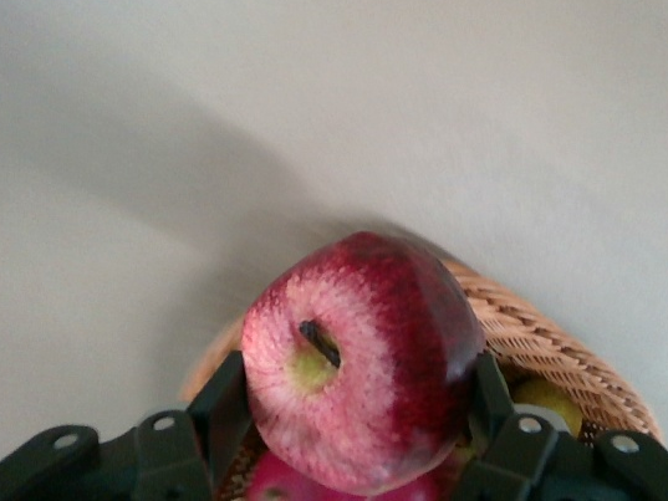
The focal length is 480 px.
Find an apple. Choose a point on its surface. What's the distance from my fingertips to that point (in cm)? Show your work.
Where the fingertips would meet: at (360, 390), depth ≈ 16.4 cm
Apple: at (363, 340), depth ≈ 12.3 cm
Ahead = object depth − fingertip depth = 12.3 − 16.4 = -4.1 cm
Right of the fingertips ≈ 0.3 cm
Down from the fingertips ≈ -2.8 cm
Total distance = √(ahead² + right² + down²) = √((-4.1)² + 0.3² + (-2.8)²) = 5.0 cm
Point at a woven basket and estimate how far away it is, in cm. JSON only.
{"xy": [529, 346], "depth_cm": 30.9}
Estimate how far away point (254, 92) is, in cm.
29.0
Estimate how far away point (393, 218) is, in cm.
32.3
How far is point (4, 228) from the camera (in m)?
0.279
